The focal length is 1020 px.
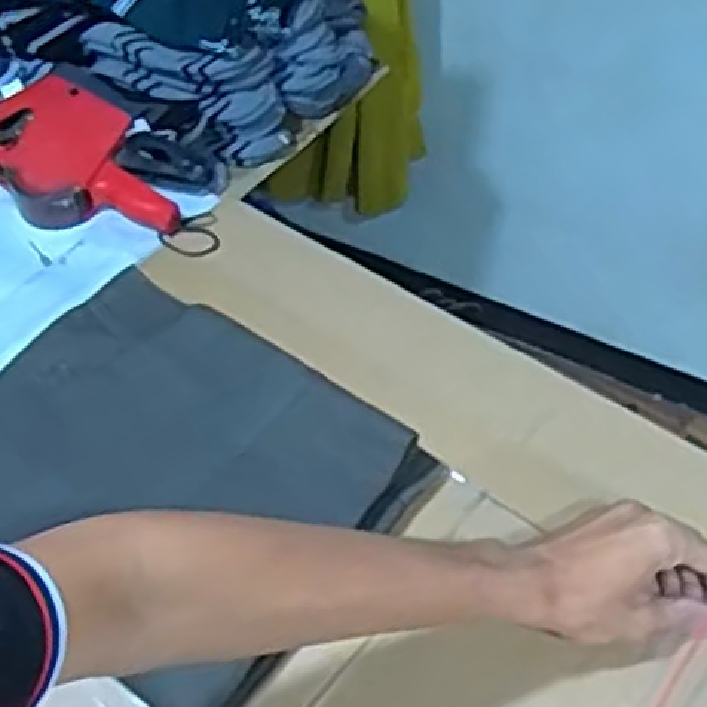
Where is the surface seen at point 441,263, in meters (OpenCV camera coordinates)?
(0.176, -0.180, 2.044)

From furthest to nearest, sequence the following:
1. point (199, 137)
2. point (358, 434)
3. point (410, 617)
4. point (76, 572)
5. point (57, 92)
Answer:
point (199, 137) → point (57, 92) → point (358, 434) → point (410, 617) → point (76, 572)

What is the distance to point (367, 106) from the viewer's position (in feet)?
6.154

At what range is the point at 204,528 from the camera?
0.484 m

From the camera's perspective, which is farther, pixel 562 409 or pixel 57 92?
pixel 57 92

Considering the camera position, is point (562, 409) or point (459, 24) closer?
point (562, 409)

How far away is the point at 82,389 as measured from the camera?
0.772m

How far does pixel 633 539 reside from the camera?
61.2 cm

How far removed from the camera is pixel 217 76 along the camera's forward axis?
1093mm

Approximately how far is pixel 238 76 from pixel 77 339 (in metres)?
0.423

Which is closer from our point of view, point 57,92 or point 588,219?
point 57,92

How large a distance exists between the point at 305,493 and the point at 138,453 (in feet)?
0.406

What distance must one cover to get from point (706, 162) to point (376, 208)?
0.612 meters

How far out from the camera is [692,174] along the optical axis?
1.866 m

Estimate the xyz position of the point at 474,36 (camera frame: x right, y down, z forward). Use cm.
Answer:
(22.2, -58.2, 186.5)

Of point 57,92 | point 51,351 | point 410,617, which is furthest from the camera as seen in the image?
point 57,92

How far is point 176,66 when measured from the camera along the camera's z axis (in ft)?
3.559

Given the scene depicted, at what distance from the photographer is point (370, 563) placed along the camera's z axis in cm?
53.3

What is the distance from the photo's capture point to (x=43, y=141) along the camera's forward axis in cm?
93.6

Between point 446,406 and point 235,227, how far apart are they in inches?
10.68

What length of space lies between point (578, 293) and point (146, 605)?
5.321 feet

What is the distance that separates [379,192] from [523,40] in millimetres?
386

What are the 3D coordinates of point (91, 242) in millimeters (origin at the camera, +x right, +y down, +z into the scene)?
(-239, -101, 915)
